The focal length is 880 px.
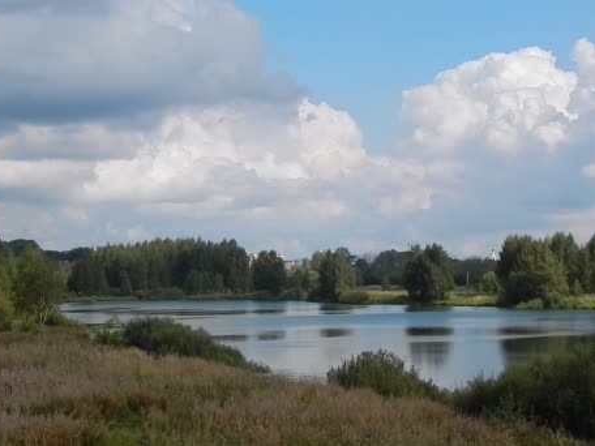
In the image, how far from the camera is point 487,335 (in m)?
56.4

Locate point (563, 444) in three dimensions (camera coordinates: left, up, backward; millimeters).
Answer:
(-3328, -2773, -11160)

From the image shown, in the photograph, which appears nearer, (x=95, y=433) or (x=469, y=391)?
(x=95, y=433)

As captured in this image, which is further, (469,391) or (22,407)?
(469,391)

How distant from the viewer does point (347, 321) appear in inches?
3152

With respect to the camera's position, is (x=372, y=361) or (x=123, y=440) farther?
(x=372, y=361)

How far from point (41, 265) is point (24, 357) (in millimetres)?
44013

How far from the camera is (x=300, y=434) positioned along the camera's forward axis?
1021cm

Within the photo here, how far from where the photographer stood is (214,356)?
26.3 metres

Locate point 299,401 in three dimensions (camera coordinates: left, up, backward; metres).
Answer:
(-0.03, -2.70, -13.38)

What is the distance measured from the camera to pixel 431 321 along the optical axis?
78301 mm

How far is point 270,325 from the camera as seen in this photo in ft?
243

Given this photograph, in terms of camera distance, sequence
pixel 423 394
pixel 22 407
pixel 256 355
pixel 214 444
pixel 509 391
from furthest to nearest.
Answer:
1. pixel 256 355
2. pixel 423 394
3. pixel 509 391
4. pixel 22 407
5. pixel 214 444

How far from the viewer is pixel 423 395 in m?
17.1

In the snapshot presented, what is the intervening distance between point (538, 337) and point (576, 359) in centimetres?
4152

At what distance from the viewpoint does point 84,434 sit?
9821 mm

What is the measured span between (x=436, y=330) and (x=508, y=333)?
6.13 metres

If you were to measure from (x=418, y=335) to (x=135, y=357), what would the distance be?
38823 mm

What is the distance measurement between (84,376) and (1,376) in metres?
1.42

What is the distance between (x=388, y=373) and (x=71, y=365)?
6.68 metres

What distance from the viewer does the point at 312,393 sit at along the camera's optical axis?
14604mm

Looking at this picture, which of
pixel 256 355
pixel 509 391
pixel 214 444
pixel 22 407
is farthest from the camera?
pixel 256 355

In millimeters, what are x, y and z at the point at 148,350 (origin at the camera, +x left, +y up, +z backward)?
(4613, -3929, -27180)
